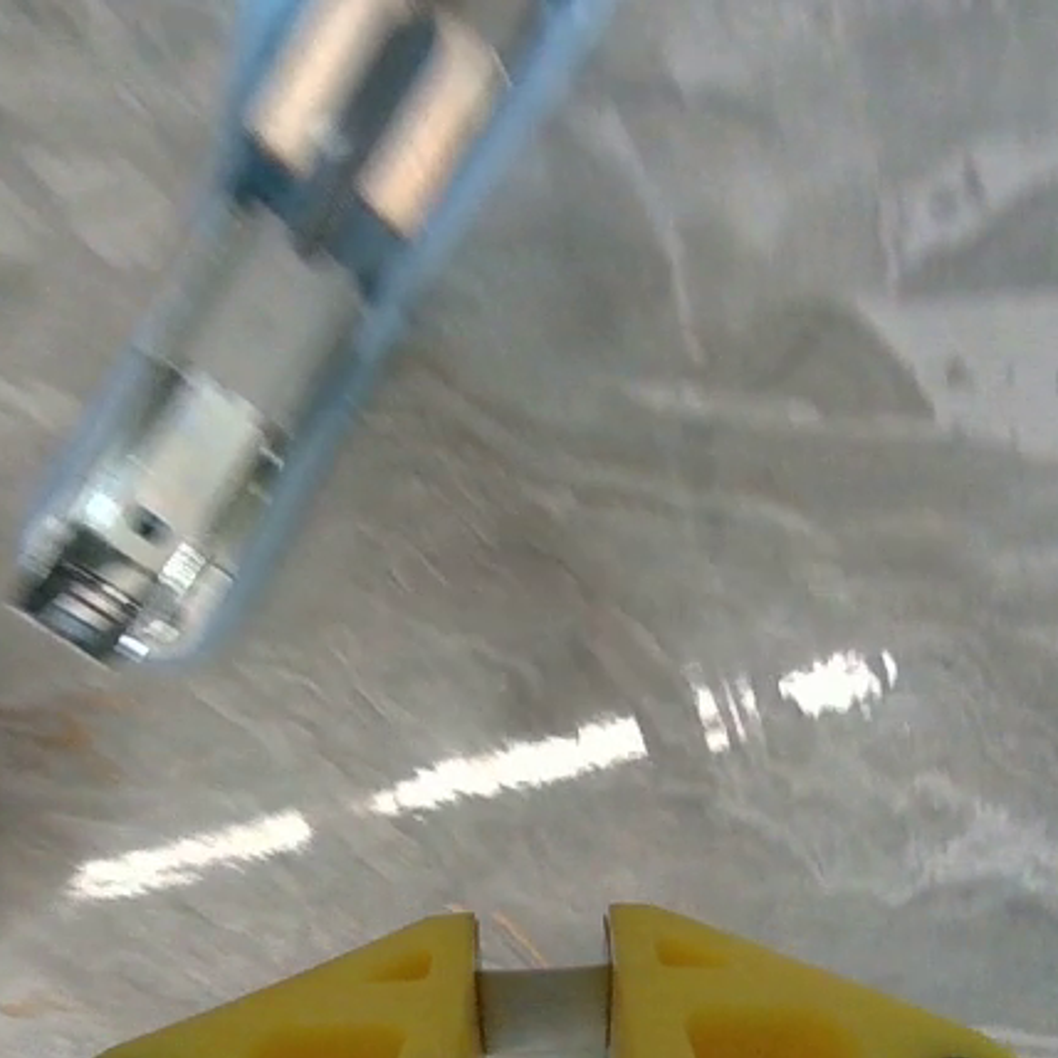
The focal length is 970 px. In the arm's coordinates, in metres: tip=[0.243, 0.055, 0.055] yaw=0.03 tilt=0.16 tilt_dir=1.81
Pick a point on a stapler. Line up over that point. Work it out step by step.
Stapler: pixel (374, 112)
Where the gripper would land: (545, 959)
Error right in the picture ≈ -0.017 m
Error up in the picture ≈ 0.080 m
Picture right, in the arm's axes = (cos(yaw), sin(yaw)) = (cos(0.03), sin(0.03)) = (1.000, 0.030)
Picture up, in the arm's axes = (-sin(yaw), cos(yaw)) = (-0.030, 1.000)
Move = error right · picture right + error up · picture up = -0.017 · (1.000, 0.030) + 0.080 · (-0.030, 1.000) = (-0.019, 0.079) m
Goal = tip + move = (0.243, 0.055) + (-0.019, 0.079) = (0.224, 0.134) m
Length of the move = √((-0.019)² + 0.079²) = 0.081 m
Lined up to begin with (within 0.02 m)? 0.081 ≥ 0.02, so no
